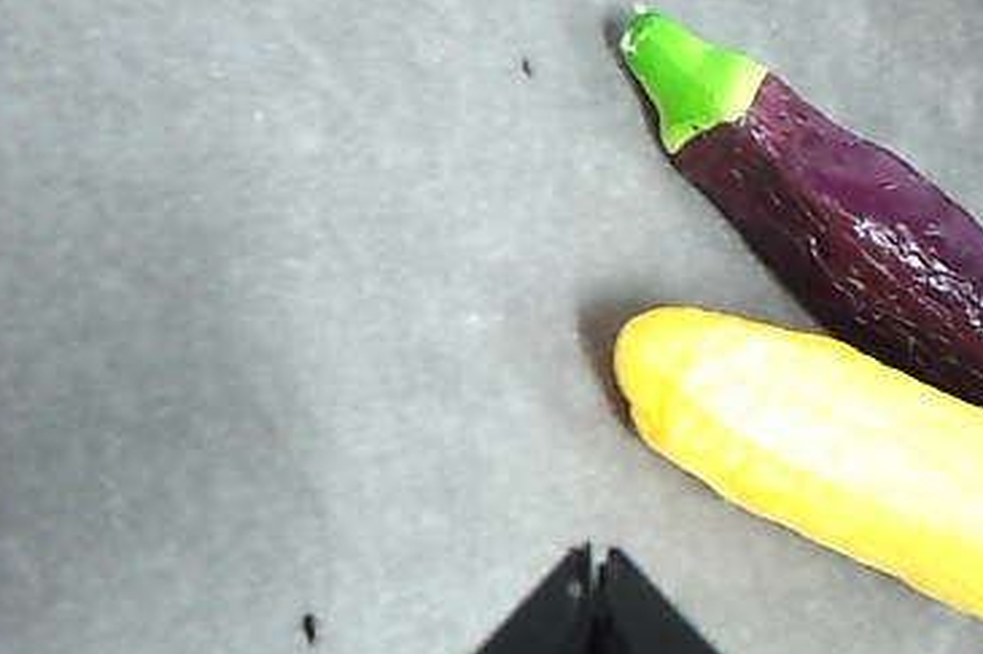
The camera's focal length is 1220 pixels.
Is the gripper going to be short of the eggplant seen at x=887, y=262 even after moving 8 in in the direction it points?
no
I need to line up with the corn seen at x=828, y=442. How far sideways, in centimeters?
4.6 cm to the right, roughly.
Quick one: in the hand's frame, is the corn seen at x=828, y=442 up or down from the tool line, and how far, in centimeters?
Move the gripper 3.0 cm down.
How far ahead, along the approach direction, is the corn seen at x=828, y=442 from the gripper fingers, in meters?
0.101 m in the pointing direction.
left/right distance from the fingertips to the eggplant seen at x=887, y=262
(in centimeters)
About 6.4 cm to the right, I think.
